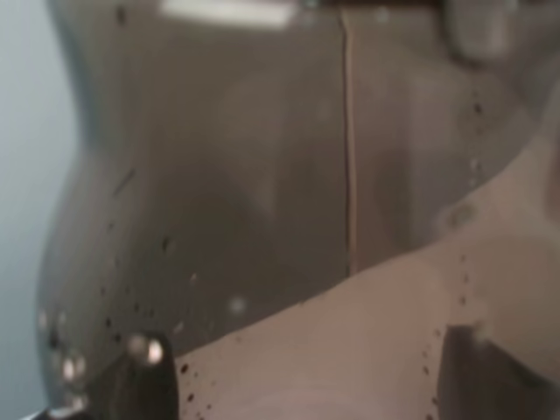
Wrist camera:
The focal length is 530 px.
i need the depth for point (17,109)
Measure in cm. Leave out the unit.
35.5
